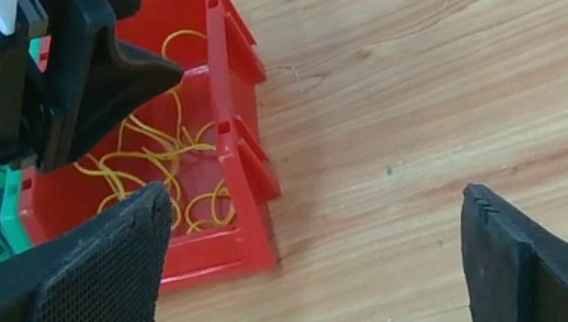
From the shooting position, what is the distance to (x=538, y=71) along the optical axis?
0.37 m

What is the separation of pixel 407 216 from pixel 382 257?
2.7 cm

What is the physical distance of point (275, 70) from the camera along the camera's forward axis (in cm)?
44.2

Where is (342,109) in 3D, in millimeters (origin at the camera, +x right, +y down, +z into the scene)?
(38, -33, 409)

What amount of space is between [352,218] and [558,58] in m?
0.15

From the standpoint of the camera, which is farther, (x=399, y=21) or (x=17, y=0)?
(x=399, y=21)

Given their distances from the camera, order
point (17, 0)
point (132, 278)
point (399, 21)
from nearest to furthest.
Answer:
point (132, 278), point (17, 0), point (399, 21)

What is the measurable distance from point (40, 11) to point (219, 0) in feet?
0.55

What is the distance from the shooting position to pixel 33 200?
35.2 cm

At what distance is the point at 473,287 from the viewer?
0.428 ft

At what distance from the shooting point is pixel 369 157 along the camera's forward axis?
386 millimetres

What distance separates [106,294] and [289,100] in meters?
0.32

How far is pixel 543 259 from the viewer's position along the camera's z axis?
0.09m

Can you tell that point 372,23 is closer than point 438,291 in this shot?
No

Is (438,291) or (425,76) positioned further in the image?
(425,76)

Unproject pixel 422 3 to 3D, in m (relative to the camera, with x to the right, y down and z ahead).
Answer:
(0.094, -0.106, 0.425)

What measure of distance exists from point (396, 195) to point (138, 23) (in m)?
0.20

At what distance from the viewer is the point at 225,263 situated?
1.148 ft

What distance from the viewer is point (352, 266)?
35.8 cm

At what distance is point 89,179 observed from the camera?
0.41 m

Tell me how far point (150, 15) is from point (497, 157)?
23.1 centimetres

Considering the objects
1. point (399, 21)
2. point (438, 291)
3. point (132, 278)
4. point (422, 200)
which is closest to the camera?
point (132, 278)

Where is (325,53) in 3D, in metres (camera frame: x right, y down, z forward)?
(0.029, -0.072, 0.434)
